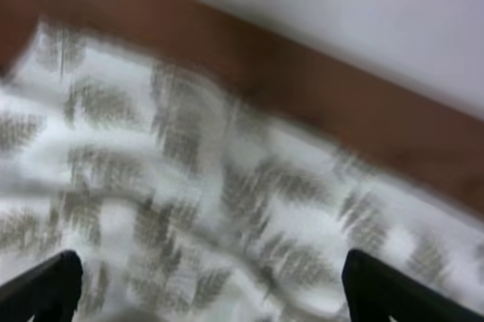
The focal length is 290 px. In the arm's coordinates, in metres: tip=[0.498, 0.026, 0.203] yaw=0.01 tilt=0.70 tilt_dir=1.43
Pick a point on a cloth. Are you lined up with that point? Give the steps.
Cloth: at (211, 206)
Spot straight below the gripper: (180, 242)
Gap right in the image ≈ 0.031 m
Gap up in the image ≈ 0.036 m
Image right, in the arm's axes = (cos(yaw), sin(yaw)) = (cos(0.01), sin(0.01)) = (1.000, 0.010)
Image up, in the arm's axes = (-sin(yaw), cos(yaw)) = (-0.010, 1.000)
Move = gap right × image right + gap up × image up = 0.031 × (1.000, 0.010) + 0.036 × (-0.010, 1.000) = (0.031, 0.036) m
Goal = tip + move = (0.498, 0.026) + (0.031, 0.036) = (0.529, 0.062) m
Length of the move = √(0.031² + 0.036²) = 0.048 m
Lined up (within 0.02 m)? 0.048 ≥ 0.02, so no
